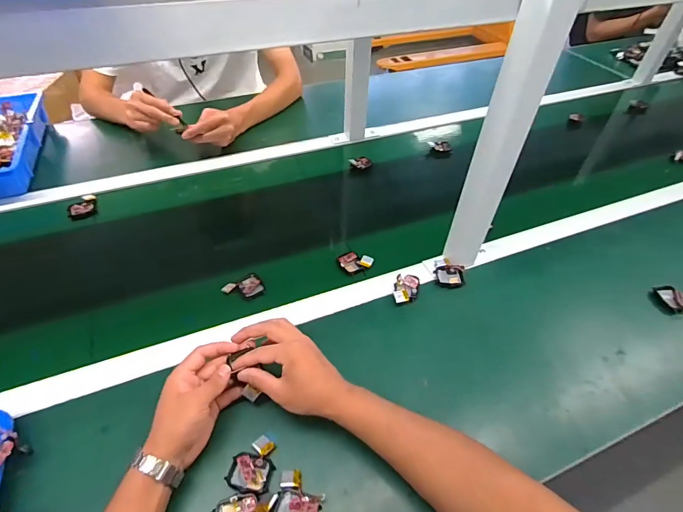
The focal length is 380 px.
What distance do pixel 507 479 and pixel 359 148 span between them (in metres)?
0.734

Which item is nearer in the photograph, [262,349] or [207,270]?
[262,349]

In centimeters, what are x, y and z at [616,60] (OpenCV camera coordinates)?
(86.1, -61.1, 119.0)

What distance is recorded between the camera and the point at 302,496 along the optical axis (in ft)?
1.334

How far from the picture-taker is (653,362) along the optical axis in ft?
1.739

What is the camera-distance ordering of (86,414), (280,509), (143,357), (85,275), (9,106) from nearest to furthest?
(280,509) < (86,414) < (143,357) < (9,106) < (85,275)

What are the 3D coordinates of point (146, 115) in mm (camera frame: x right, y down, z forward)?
(-397, -287, 784)

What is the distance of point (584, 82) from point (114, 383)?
1.569 m

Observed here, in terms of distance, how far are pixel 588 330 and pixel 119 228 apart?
1.292 metres

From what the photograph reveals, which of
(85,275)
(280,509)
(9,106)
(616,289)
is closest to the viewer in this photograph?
(280,509)

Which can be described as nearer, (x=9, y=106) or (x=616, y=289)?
(x=616, y=289)

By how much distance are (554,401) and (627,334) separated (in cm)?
18.8

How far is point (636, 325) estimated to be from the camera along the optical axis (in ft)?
1.875

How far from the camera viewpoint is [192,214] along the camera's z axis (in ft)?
4.141

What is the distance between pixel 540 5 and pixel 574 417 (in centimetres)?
46.7

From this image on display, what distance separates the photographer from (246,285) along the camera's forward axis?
0.597 m

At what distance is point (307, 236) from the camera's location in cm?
137.3

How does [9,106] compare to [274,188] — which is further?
[274,188]

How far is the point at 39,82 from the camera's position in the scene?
200.6cm

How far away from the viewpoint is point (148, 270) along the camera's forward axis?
130.8 centimetres

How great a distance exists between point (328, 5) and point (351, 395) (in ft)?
1.245

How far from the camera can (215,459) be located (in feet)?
1.422

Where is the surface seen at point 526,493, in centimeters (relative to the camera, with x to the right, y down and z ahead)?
(17.4, 22.3, 35.9)
